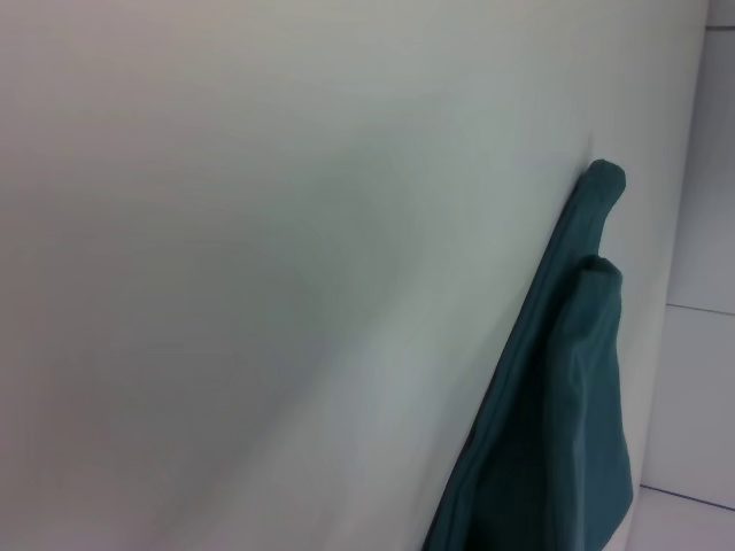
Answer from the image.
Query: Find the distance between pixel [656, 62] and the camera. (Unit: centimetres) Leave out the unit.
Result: 49.1
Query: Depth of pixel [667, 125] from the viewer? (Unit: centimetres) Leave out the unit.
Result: 62.9
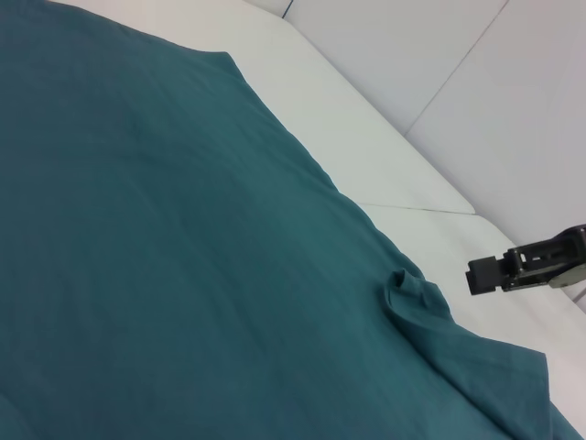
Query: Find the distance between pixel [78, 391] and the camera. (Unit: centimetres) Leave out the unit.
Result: 25.8
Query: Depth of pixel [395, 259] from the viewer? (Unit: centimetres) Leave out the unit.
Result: 54.8
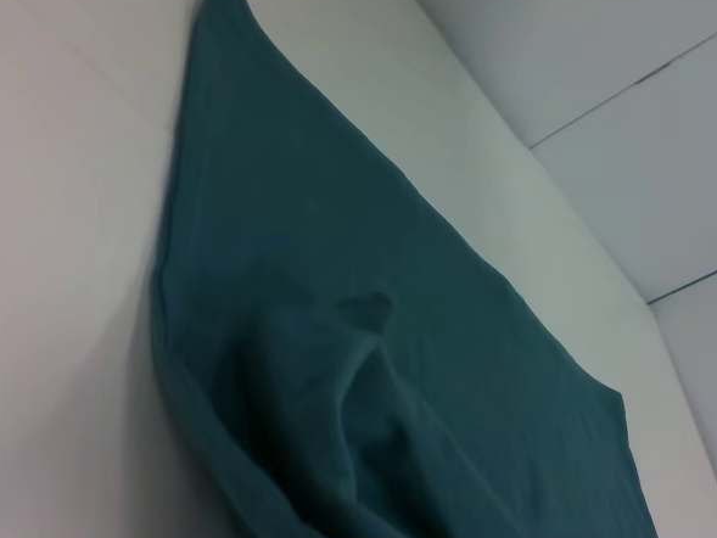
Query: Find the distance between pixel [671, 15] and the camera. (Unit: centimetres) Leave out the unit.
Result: 83.2
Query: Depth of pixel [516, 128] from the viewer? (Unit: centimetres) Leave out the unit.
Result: 92.1
